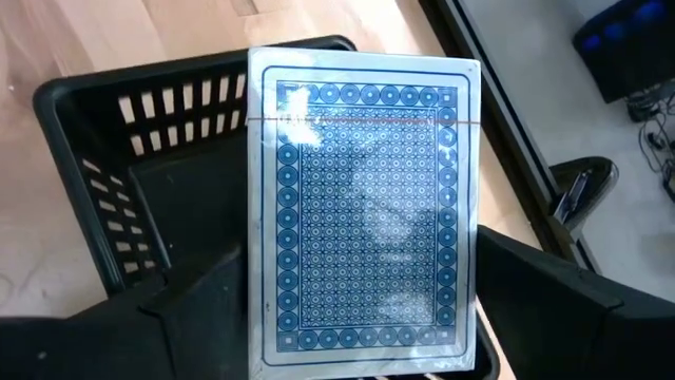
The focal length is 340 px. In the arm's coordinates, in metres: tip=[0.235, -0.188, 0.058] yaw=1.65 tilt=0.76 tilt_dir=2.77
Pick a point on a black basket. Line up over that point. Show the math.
Black basket: at (159, 190)
Where the gripper would land: (367, 245)
Error right in the image ~ -0.069 m
Error up in the image ~ 0.031 m
Image right, in the arm's axes = (cos(yaw), sin(yaw)) = (cos(1.65), sin(1.65)) = (-0.079, 0.997)
Image up, in the arm's axes = (-sin(yaw), cos(yaw)) = (-0.997, -0.079)
Move = error right * image right + error up * image up = -0.069 * (-0.079, 0.997) + 0.031 * (-0.997, -0.079) = (-0.025, -0.071) m
Goal = tip + move = (0.235, -0.188) + (-0.025, -0.071) = (0.210, -0.259) m
Length of the move = sqrt((-0.025)**2 + (-0.071)**2) = 0.075 m
Already lined up (within 0.02 m)? 0.075 >= 0.02, so no
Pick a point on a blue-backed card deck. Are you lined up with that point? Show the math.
Blue-backed card deck: at (361, 201)
Where the gripper would land: (367, 245)
Error right in the image ~ -0.008 m
Error up in the image ~ 0.011 m
Image right, in the arm's axes = (cos(yaw), sin(yaw)) = (cos(1.65), sin(1.65)) = (-0.079, 0.997)
Image up, in the arm's axes = (-sin(yaw), cos(yaw)) = (-0.997, -0.079)
Move = error right * image right + error up * image up = -0.008 * (-0.079, 0.997) + 0.011 * (-0.997, -0.079) = (-0.010, -0.009) m
Goal = tip + move = (0.235, -0.188) + (-0.010, -0.009) = (0.225, -0.197) m
Length of the move = sqrt((-0.010)**2 + (-0.009)**2) = 0.013 m
Lined up (within 0.02 m)? 0.013 < 0.02, so yes
